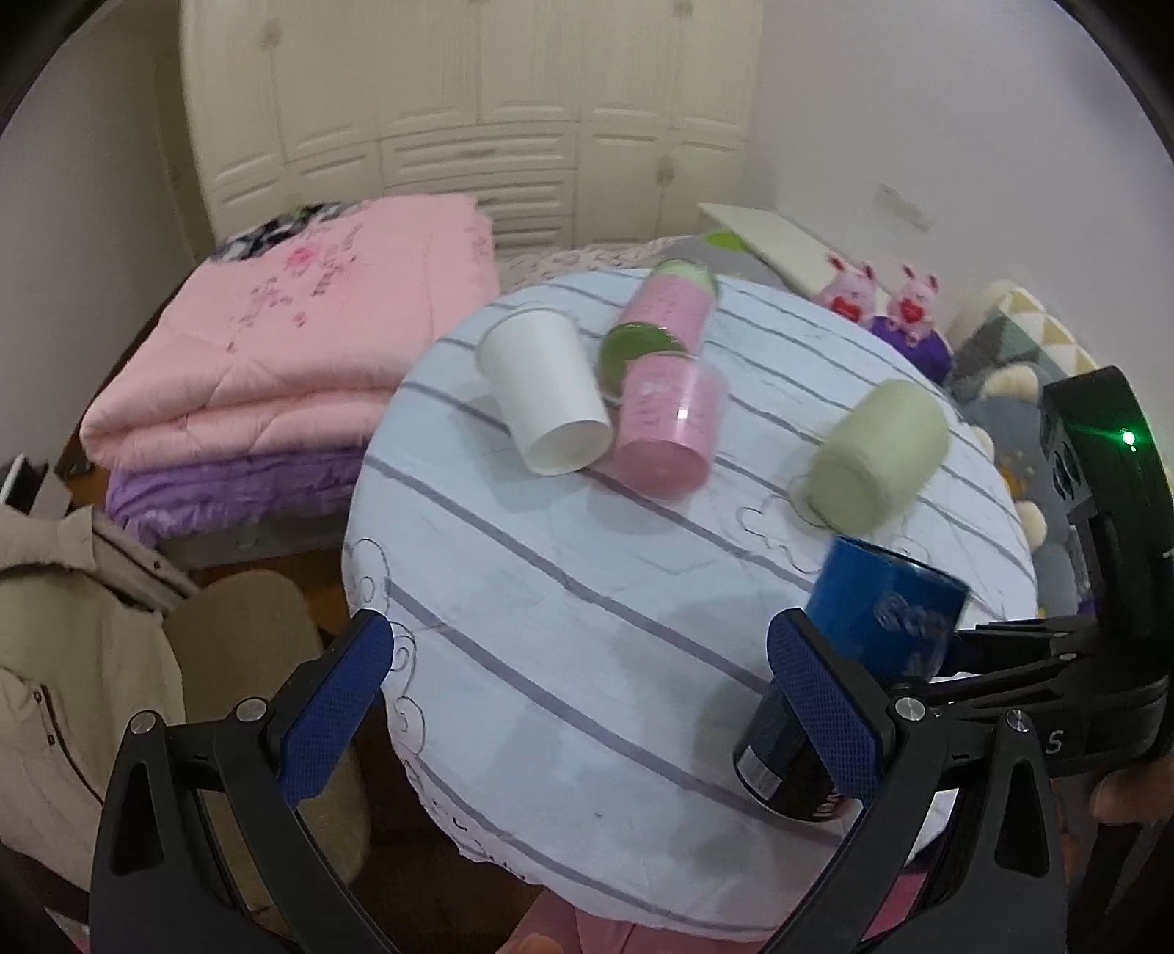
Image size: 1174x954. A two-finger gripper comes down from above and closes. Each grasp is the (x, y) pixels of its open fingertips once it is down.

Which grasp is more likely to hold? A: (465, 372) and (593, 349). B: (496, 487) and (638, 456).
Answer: A

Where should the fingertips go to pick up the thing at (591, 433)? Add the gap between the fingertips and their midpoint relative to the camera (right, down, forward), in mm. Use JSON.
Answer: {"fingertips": [[478, 405], [609, 383]], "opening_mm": 81, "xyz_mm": [-18, -53, 266]}

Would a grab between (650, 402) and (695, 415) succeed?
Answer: No

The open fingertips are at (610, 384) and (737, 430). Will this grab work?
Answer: Yes

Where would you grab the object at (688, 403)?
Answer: [[610, 399], [734, 427]]

